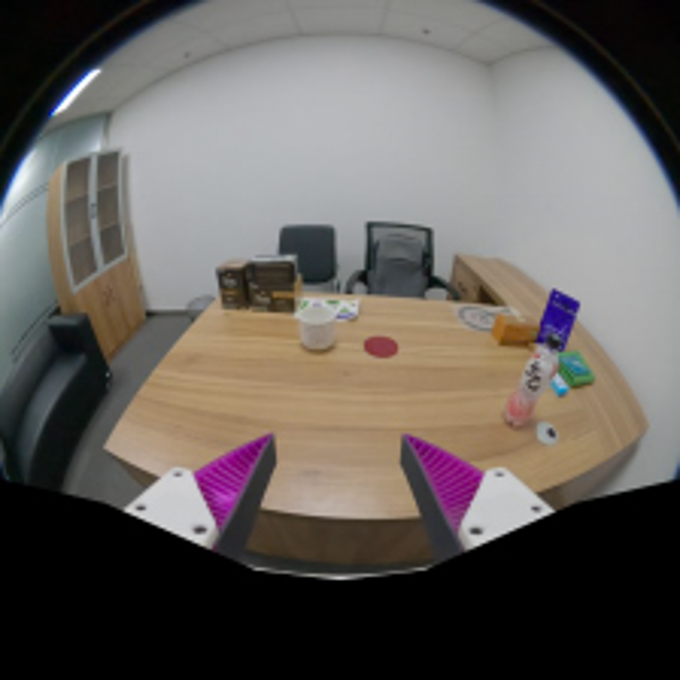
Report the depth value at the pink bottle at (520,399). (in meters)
0.42

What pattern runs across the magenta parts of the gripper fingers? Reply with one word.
Ridges

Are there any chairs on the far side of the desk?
Yes, there are chairs behind the desk.

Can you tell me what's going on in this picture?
A gripper with two magenta-and-dark fingers faces a wooden desk holding assorted items in a white-walled office, with chairs, a cabinet and a dark sofa around it.

